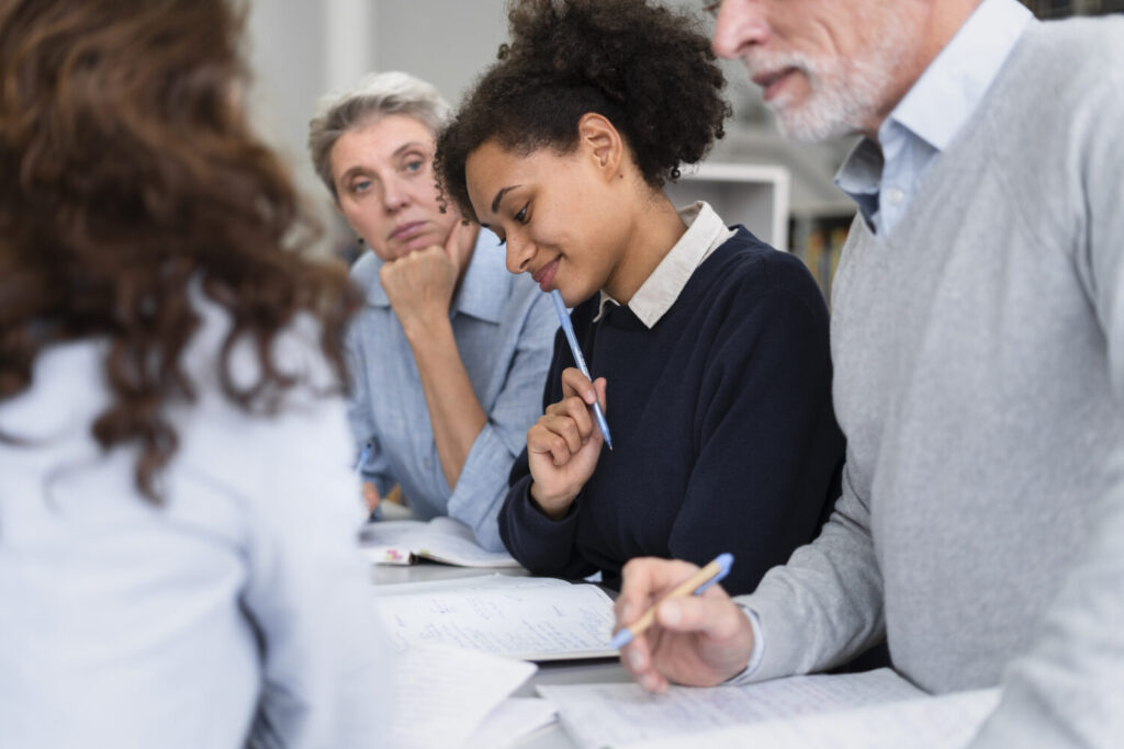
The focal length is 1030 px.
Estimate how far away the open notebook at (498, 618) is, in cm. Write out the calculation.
Opposite edges: (382, 618), (613, 618)
Real span: about 24.4 cm
Span in pixels = 613 - 382 = 231 px
Depth = focal length * real span / span in pixels = 1030 * 24.4 / 231 = 108.8 cm
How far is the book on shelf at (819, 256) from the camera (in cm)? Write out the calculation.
Opposite edges: (853, 213), (827, 303)
Real span: about 27.7 cm
Span in pixels = sqrt((853 - 827)^2 + (303 - 213)^2) = 94 px
Depth = focal length * real span / span in pixels = 1030 * 27.7 / 94 = 303.5 cm
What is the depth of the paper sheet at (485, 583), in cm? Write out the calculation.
Opposite edges: (376, 592), (564, 581)
Real span: about 23.1 cm
Span in pixels = sqrt((564 - 376)^2 + (592 - 581)^2) = 188 px
Depth = focal length * real span / span in pixels = 1030 * 23.1 / 188 = 126.6 cm
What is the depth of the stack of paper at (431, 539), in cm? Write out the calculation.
Opposite edges: (362, 540), (503, 548)
Real span: about 20.0 cm
Span in pixels = sqrt((503 - 362)^2 + (548 - 540)^2) = 141 px
Depth = focal length * real span / span in pixels = 1030 * 20.0 / 141 = 146.1 cm
